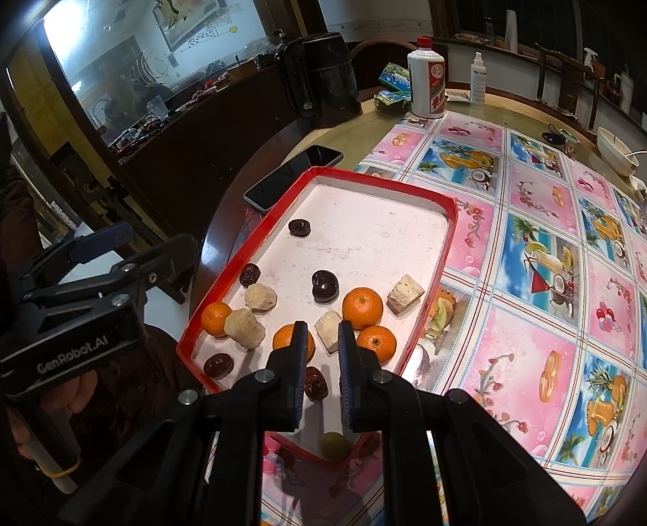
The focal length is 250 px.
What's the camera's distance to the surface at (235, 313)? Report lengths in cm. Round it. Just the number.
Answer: 22
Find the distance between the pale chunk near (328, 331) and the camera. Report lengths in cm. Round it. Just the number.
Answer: 20
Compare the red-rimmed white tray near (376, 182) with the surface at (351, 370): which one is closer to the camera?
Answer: surface at (351, 370)
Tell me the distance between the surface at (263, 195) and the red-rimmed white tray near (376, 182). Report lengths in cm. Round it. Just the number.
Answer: 17
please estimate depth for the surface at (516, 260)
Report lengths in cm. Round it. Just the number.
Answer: 22
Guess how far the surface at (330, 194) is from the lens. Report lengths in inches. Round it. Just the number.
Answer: 13
